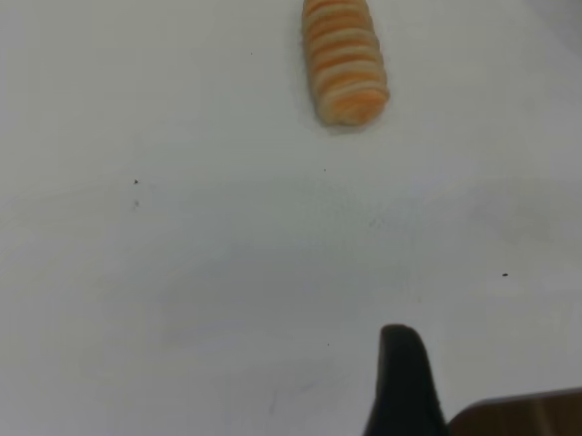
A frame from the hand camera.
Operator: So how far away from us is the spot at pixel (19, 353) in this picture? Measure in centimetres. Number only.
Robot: 43.6
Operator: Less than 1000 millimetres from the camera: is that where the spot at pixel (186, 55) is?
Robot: Yes.
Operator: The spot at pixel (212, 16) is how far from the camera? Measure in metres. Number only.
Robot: 0.585
